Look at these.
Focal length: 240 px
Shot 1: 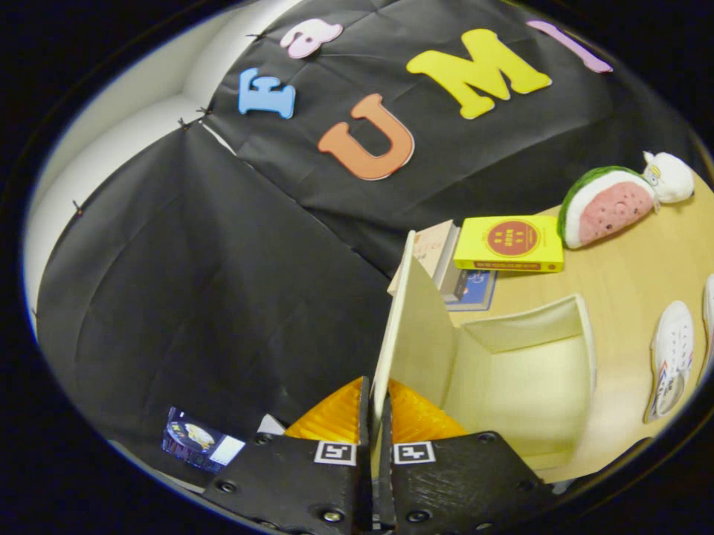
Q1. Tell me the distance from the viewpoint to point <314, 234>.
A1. ~1.022 m

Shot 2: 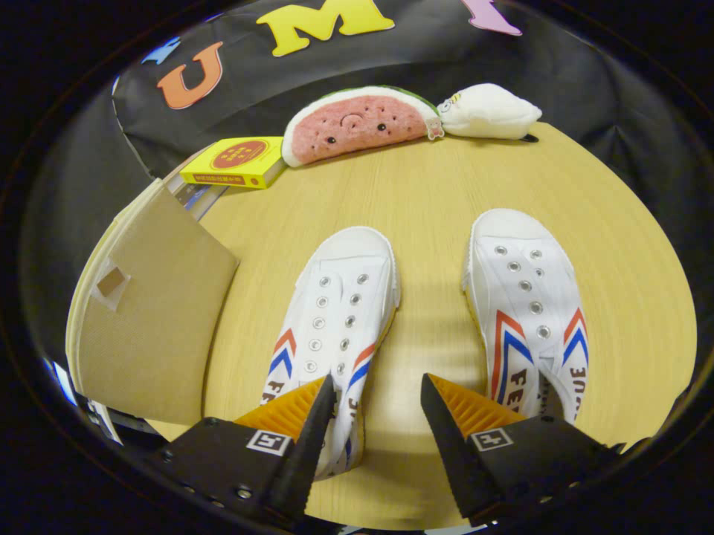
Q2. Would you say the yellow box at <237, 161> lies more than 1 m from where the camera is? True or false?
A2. false

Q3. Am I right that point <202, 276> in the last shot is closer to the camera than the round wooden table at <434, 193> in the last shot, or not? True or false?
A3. true

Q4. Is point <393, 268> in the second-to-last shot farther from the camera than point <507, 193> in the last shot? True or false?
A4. true

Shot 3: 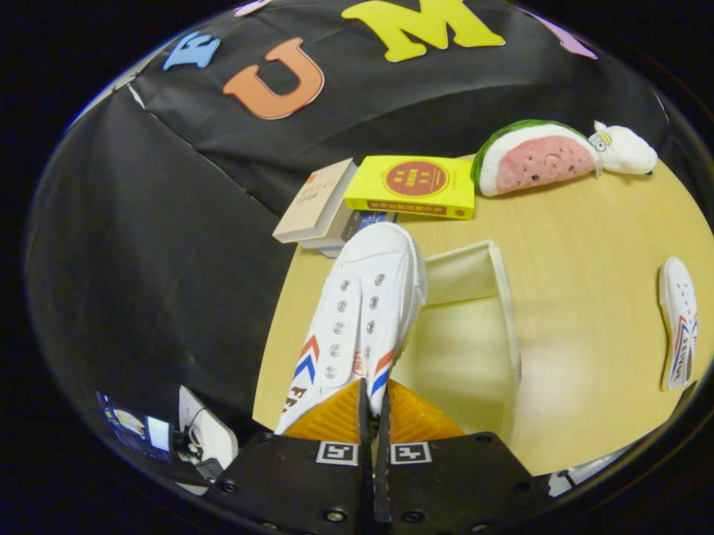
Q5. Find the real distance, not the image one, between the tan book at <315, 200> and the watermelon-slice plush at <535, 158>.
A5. ~0.489 m

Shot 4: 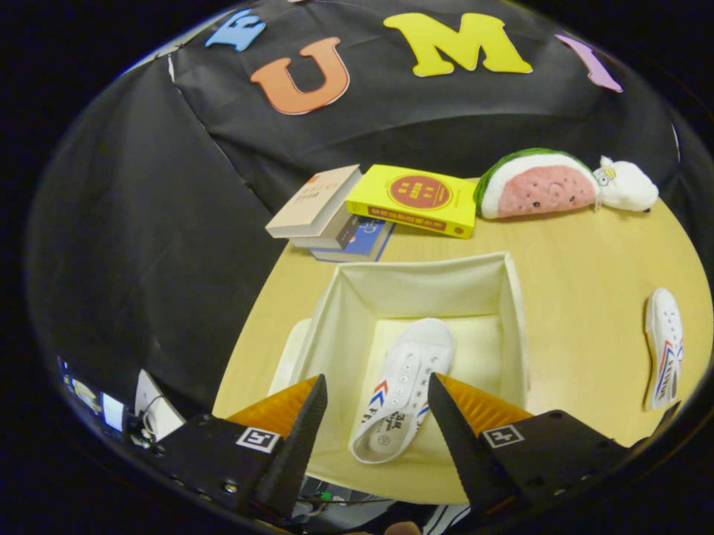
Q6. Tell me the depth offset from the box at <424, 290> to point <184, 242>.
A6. ~0.390 m

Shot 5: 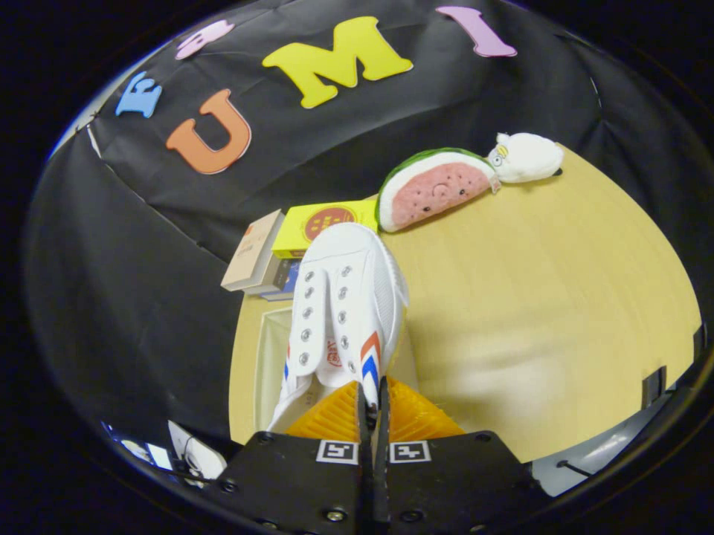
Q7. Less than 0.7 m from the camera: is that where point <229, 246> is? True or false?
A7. false

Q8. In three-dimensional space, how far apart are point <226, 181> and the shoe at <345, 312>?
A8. ~0.855 m

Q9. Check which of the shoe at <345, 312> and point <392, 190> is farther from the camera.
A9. point <392, 190>

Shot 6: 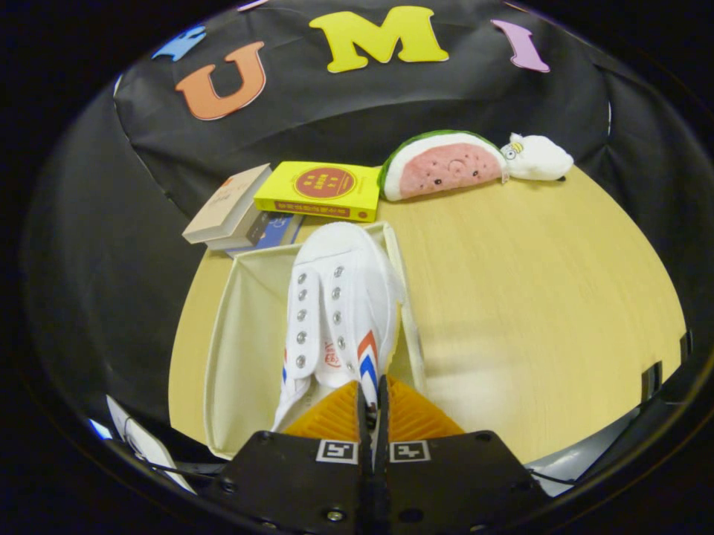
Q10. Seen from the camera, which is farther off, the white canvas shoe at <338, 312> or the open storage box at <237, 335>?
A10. the open storage box

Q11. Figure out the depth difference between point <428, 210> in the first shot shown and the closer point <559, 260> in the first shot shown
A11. ~0.459 m

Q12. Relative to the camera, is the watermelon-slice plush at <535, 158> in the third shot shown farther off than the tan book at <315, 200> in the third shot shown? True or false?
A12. false

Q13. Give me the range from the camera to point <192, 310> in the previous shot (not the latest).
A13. ~0.811 m

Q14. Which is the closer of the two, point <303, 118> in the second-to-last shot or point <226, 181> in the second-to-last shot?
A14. point <303, 118> in the second-to-last shot

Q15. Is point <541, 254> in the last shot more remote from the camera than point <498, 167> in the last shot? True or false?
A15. false

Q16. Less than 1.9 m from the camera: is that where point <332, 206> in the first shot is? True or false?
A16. true

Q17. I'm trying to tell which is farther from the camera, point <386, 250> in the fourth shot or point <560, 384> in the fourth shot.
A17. point <386, 250> in the fourth shot

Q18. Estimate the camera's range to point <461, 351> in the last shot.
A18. ~0.271 m

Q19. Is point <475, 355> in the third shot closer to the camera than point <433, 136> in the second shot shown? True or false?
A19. true

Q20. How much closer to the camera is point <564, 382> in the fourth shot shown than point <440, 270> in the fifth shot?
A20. 0.261 m

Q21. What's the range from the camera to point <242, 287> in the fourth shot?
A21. ~0.878 m

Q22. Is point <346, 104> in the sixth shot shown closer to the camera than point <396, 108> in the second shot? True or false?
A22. false

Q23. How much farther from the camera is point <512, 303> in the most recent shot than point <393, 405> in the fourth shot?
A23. 0.066 m

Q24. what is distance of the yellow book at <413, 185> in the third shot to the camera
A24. ~0.453 m

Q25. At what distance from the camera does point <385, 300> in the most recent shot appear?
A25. ~0.144 m

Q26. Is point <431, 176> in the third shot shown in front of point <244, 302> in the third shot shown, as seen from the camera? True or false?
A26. true

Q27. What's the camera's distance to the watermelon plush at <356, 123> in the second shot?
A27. ~0.336 m

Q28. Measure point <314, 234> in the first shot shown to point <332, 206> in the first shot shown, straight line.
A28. ~0.154 m

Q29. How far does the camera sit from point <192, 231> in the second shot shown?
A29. ~0.217 m

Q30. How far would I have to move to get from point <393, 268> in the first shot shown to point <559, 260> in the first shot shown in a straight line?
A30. ~0.788 m

